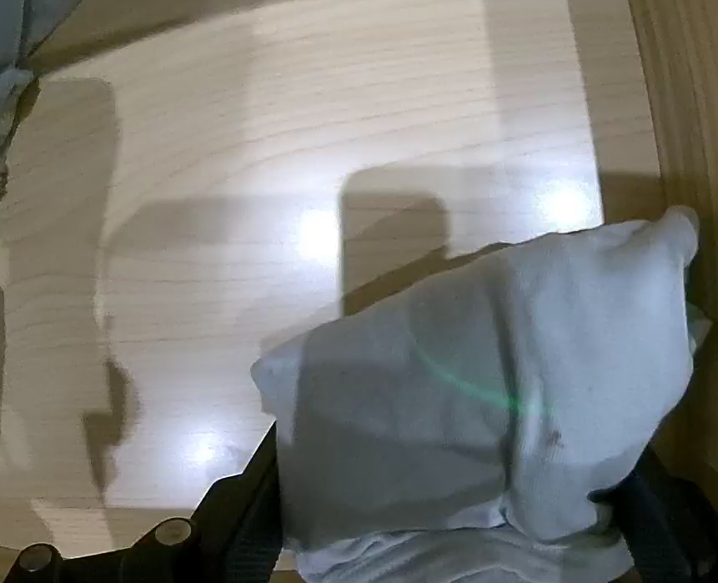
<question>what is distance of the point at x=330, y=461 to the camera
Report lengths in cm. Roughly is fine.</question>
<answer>Its depth is about 9 cm.</answer>
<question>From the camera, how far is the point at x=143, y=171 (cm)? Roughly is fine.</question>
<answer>The camera is 12 cm from the point at x=143, y=171.</answer>
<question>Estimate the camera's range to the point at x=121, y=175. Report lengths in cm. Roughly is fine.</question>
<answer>12 cm, roughly.</answer>
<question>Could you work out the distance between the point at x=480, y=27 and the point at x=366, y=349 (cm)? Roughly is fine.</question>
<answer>About 8 cm, straight-line.</answer>
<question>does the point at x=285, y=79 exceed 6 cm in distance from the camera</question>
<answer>yes</answer>
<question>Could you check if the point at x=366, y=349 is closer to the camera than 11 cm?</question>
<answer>yes</answer>
